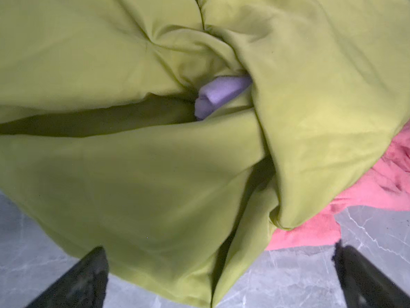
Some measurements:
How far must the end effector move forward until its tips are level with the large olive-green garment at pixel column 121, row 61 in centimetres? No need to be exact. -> 8 centimetres
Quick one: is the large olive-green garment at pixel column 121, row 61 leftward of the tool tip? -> yes
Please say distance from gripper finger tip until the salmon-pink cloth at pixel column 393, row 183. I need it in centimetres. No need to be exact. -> 22 centimetres
